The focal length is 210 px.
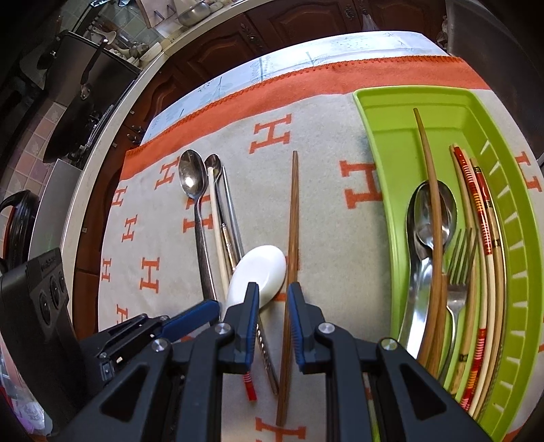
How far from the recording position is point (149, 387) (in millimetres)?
41

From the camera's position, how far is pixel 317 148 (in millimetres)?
168

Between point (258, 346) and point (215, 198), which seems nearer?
point (258, 346)

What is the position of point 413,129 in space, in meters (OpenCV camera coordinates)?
(0.121, -0.089, 0.130)

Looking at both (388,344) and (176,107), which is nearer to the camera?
(388,344)

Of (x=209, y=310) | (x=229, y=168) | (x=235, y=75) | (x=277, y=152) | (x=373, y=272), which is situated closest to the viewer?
(x=373, y=272)

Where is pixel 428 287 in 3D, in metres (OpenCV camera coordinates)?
(0.093, 0.031, 0.095)

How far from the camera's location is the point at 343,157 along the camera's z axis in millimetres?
155

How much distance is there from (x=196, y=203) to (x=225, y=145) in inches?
2.98

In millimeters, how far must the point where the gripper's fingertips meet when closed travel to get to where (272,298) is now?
17

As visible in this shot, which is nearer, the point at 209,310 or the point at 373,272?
the point at 373,272

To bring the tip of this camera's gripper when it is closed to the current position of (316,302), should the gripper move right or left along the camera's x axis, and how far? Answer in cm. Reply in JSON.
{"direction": "right", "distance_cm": 2.9}

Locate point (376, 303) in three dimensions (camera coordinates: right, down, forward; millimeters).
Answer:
(67, 44, 117)

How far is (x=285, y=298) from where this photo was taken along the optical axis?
0.144 meters

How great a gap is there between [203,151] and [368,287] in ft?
0.764

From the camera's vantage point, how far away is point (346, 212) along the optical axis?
5.60 inches

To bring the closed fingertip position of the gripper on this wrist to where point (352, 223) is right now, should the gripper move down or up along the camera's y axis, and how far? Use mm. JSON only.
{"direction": "up", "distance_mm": 44}

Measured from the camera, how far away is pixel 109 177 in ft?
1.228

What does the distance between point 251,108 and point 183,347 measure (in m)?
0.252

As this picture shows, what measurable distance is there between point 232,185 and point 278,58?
261mm

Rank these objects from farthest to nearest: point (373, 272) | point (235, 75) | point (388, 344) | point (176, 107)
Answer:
point (176, 107) → point (235, 75) → point (373, 272) → point (388, 344)

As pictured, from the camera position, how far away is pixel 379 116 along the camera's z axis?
0.430 feet

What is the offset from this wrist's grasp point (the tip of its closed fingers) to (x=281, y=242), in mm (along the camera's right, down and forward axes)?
(5, -30, 29)

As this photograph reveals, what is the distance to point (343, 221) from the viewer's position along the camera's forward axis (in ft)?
0.464

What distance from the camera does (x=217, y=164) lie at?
8.16 inches

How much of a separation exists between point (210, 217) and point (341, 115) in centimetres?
16.3

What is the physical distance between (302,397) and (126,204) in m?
0.381
